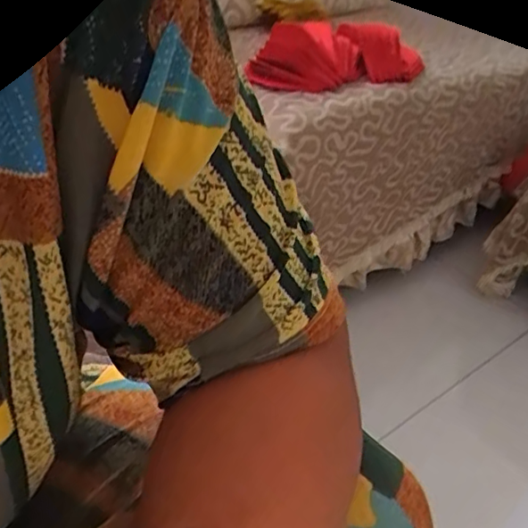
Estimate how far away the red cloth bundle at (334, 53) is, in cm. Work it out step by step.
Endpoints: (246, 64), (424, 64)
Physical size ≈ 30.9 cm
Size in pixels = 424 − 246 = 178 px
Focal length ≈ 560 px
Depth = focal length × physical size ÷ size in pixels = 560 × 30.9 ÷ 178 = 97.2 cm
